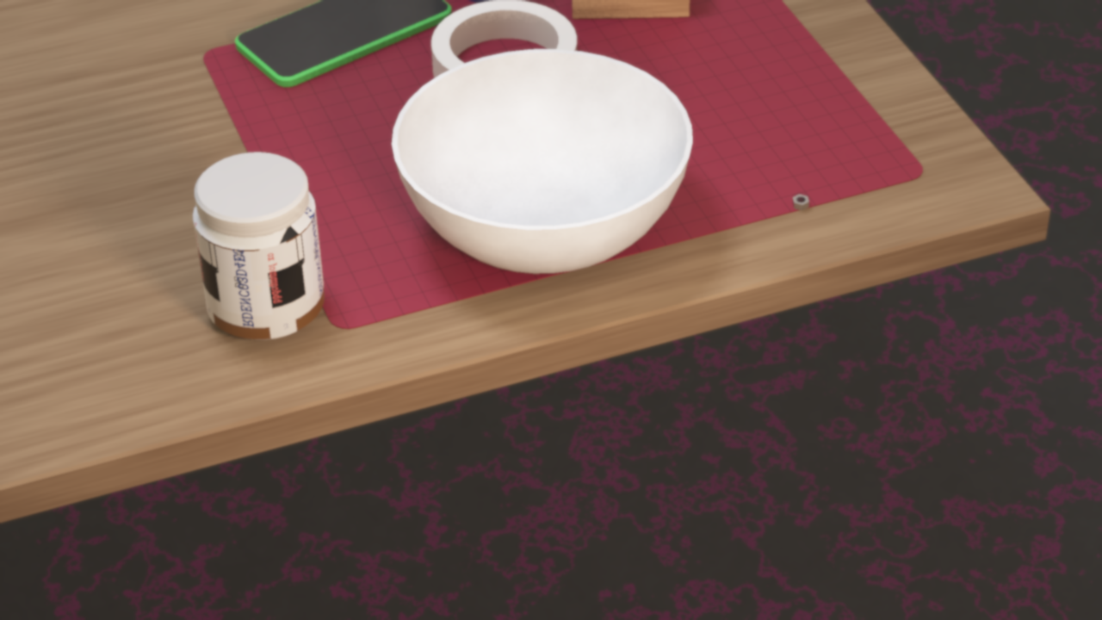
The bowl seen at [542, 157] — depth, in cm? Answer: 151
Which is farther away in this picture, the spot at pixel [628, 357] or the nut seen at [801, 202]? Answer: spot at pixel [628, 357]
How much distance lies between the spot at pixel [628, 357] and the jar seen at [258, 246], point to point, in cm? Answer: 125
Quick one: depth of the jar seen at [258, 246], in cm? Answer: 135
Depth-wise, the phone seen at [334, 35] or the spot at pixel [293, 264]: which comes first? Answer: spot at pixel [293, 264]
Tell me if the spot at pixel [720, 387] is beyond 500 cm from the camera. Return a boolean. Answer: False
